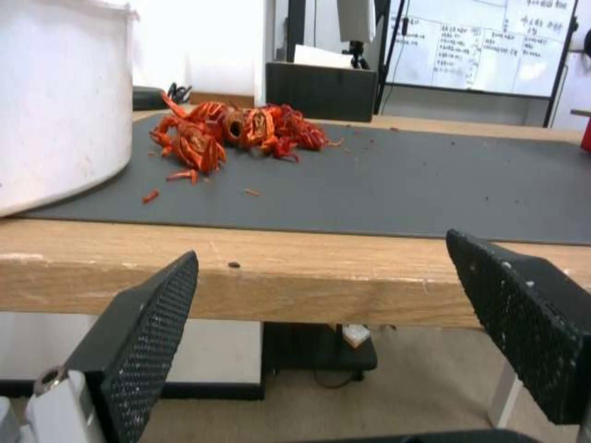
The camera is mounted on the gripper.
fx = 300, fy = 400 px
What distance is point (450, 412) from the camera at? A rough figure will do.
Answer:
Depth: 1.05 metres.
what is distance of point (206, 58) to the camera
A rough figure will do.
Answer:
That's 0.69 metres.
Please determine how far apart point (300, 411) and point (426, 45) are. A rough figure will do.
Answer:
Roughly 2.36 metres.
what depth is point (434, 384) at
A rough figure will do.
Answer:
It's 1.14 metres away.
whether point (426, 45) is farther from the viewer than point (290, 368)
(yes/no)
Answer:
yes
So which is further, point (300, 411) or point (367, 197)?
Answer:
The more distant is point (300, 411).
